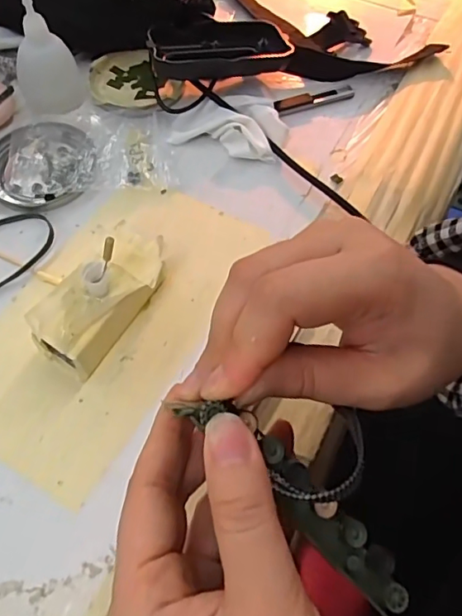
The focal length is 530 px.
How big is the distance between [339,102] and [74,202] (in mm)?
221

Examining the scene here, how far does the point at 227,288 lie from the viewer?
19.3cm

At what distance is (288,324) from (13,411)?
0.602ft

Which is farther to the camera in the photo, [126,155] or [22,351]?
[126,155]

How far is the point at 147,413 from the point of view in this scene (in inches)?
11.58

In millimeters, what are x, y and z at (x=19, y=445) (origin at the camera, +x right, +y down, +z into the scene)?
(-111, 69, 284)

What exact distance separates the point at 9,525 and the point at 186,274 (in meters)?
0.159

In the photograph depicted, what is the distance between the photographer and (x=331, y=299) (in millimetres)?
179

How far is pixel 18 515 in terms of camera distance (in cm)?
27.1

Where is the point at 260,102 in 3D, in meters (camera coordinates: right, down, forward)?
(0.023, -0.156, 0.381)

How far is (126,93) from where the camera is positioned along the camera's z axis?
1.317ft

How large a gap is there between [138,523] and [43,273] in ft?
0.596

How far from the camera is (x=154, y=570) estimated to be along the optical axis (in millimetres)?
187

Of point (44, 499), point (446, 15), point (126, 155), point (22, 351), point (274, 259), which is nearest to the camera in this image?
point (274, 259)

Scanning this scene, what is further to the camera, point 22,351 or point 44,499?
point 22,351

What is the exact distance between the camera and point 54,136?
371 millimetres

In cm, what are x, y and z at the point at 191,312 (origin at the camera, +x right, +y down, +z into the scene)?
(-2.4, 0.1, 32.0)

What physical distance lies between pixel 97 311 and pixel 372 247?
0.154 m

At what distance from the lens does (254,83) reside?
0.407 metres

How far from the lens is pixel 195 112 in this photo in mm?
378

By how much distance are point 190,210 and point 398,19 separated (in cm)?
29.0

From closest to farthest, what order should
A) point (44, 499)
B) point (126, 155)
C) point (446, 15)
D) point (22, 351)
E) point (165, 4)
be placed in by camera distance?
point (44, 499) → point (22, 351) → point (126, 155) → point (165, 4) → point (446, 15)

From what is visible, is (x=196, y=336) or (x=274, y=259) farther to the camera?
(x=196, y=336)
